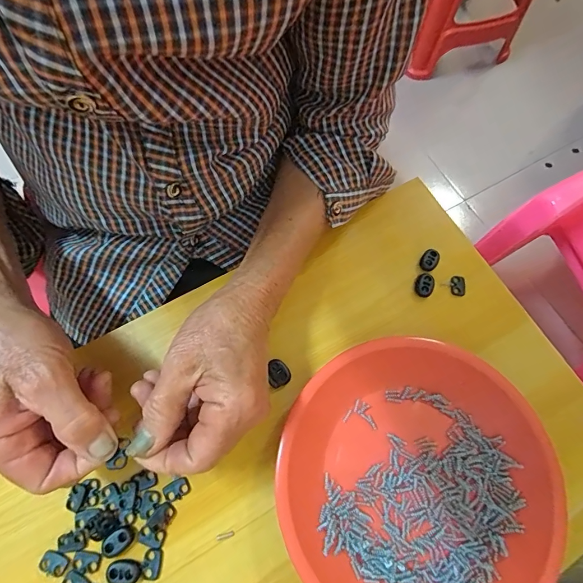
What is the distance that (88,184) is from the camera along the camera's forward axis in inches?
11.15

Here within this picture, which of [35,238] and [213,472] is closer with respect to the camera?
[213,472]

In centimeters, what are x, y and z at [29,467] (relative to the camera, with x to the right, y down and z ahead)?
(-14.7, 9.9, 21.3)

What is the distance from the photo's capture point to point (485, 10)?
1059 mm

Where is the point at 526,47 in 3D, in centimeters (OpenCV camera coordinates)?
(73.1, -75.9, 117.4)

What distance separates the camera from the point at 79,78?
6.48 inches

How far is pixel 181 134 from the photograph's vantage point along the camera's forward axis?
27.5cm

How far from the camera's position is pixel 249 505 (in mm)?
273

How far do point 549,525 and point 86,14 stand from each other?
0.383 metres

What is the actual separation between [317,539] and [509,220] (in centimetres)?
61.4

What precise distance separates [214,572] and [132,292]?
0.237 meters

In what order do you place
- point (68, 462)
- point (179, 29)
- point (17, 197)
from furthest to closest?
point (17, 197) > point (68, 462) > point (179, 29)

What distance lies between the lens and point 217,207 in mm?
307

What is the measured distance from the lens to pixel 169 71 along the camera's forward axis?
0.207 meters

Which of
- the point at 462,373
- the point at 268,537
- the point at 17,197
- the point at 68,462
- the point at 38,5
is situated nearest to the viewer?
the point at 38,5

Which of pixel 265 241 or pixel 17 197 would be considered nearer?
pixel 265 241

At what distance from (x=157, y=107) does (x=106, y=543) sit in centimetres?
28.3

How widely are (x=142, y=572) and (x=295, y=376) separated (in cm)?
16.8

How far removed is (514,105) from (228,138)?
4.005ft

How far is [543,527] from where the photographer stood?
0.256m

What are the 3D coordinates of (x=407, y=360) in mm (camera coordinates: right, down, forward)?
(92, 54, 298)

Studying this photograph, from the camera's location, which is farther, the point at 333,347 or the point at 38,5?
the point at 333,347

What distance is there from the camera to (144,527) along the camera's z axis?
0.266 meters
